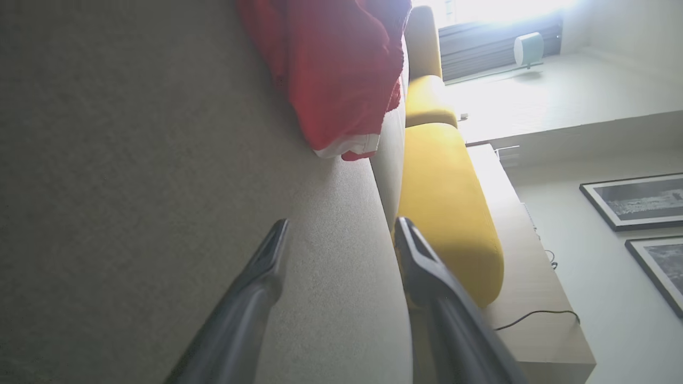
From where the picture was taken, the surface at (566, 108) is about 1.93 m away.
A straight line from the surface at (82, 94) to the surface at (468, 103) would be 2.98 m long.
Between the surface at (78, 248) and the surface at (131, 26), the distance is 0.10 m.
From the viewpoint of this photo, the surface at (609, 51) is 2.59 m away.
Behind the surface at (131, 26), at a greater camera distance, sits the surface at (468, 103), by 2.45 m.
